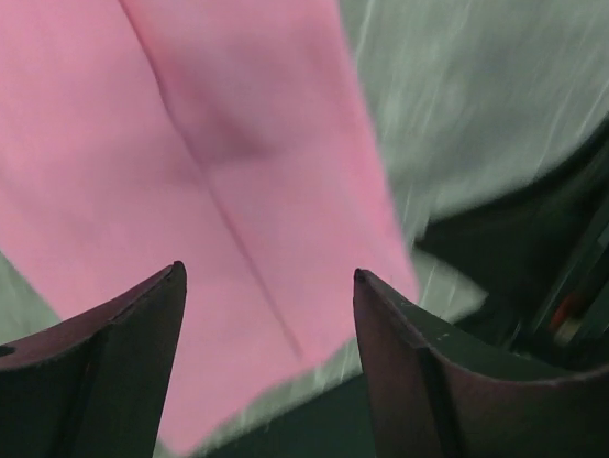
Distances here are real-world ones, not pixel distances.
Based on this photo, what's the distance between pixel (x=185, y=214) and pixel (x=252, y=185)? 4.4 centimetres
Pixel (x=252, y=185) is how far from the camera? 26.1 centimetres
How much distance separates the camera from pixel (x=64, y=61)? 19.2 centimetres
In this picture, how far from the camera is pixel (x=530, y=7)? 32.9 centimetres
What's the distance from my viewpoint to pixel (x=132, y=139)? 21.8 centimetres
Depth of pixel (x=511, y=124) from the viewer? 36.2 centimetres
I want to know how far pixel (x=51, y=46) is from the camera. 18.7 centimetres
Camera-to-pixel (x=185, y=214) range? 24.6 centimetres
